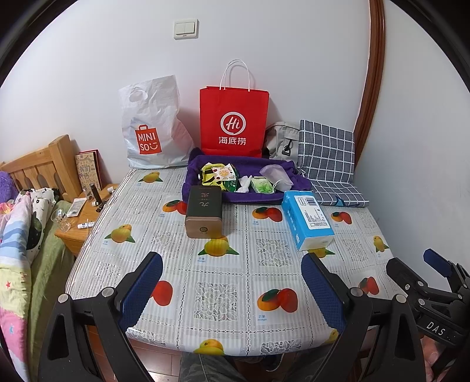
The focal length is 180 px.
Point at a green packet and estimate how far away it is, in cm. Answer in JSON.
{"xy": [263, 186], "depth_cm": 52.7}
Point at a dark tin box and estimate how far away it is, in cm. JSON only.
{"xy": [203, 215], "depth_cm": 38.0}
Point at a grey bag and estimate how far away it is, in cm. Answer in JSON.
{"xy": [280, 141], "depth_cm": 63.1}
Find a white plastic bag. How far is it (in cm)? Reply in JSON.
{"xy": [152, 126], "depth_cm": 47.2}
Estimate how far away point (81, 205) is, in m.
0.666
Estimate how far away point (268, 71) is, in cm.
53.9
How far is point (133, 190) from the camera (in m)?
0.514
